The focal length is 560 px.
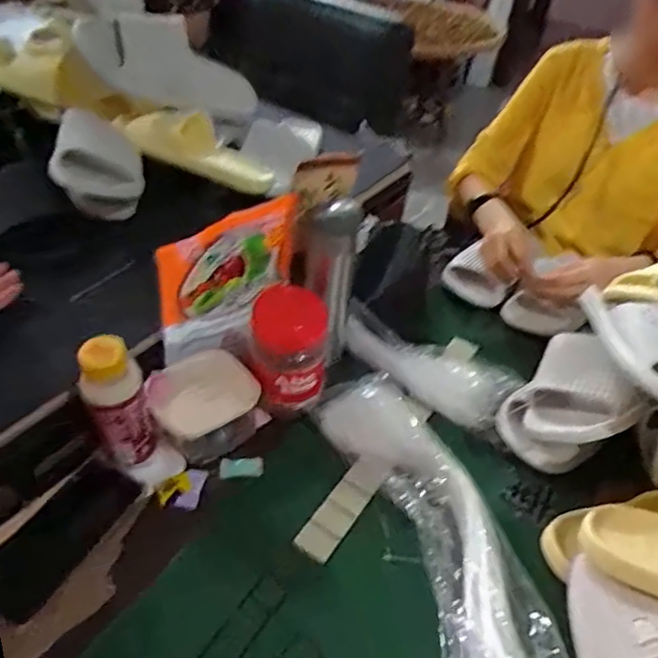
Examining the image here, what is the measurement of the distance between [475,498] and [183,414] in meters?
0.319

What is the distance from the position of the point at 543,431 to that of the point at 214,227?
1.312 ft

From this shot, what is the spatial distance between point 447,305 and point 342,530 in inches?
18.73

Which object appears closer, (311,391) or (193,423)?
(193,423)

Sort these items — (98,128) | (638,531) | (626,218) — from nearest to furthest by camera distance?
(638,531)
(98,128)
(626,218)

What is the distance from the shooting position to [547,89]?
3.290 feet

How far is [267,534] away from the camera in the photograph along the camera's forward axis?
22.36 inches

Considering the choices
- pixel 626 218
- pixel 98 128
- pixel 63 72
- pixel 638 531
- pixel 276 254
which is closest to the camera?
pixel 638 531

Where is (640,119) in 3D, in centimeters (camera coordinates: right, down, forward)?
(52.7, -35.5, 94.9)

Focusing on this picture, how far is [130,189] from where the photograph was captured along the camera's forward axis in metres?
0.751

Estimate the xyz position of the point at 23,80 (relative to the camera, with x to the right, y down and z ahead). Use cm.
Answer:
(-49.9, -40.6, 91.7)

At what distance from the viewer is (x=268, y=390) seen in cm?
64.7

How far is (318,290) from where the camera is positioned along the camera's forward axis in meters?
0.665

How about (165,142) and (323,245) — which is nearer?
(323,245)

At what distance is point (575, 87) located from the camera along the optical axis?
3.165ft

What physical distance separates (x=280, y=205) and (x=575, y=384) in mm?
375

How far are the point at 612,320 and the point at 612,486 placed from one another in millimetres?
199

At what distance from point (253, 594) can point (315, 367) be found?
241 millimetres

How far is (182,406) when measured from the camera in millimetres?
610

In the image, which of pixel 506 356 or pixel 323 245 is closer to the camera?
pixel 323 245

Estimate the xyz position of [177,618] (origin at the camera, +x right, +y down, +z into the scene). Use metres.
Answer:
(-0.138, 0.263, 0.509)

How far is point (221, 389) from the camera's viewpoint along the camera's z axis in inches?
24.68

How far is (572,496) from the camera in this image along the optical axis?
2.068 feet
